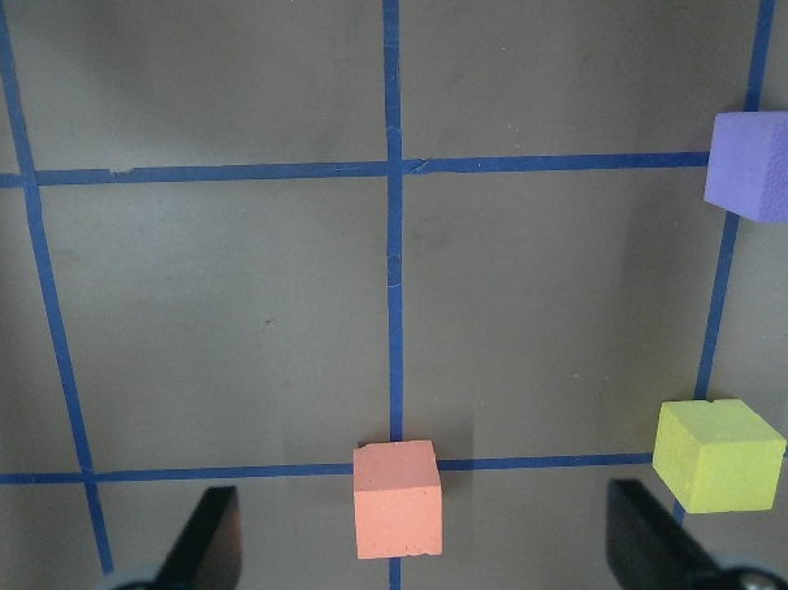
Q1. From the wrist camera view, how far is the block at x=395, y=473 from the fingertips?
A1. about 29 cm

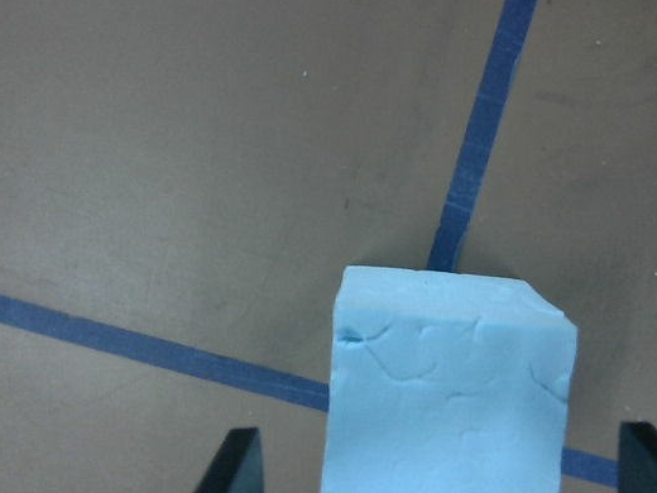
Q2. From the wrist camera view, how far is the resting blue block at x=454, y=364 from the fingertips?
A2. about 3 cm

